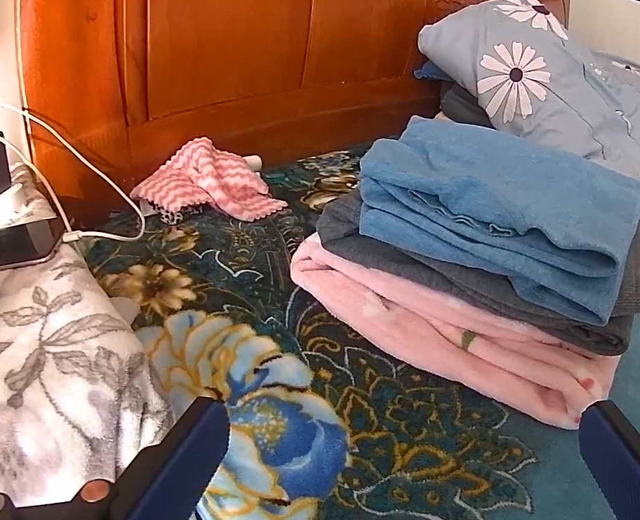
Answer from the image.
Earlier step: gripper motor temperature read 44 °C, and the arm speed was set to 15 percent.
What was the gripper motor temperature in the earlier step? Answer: The gripper motor temperature was 44 °C.
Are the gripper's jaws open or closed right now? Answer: They are open.
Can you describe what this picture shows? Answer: A gripper reaches over a bed with a patterned floral blanket, a stack of folded fabrics, a crumpled pink and white cloth, a pillow with daisies, and a phone with a white cable.
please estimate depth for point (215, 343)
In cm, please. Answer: It's about 34.0 cm away.
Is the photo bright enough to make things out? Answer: Yes, it's well lit.
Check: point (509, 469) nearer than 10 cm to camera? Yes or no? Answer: No
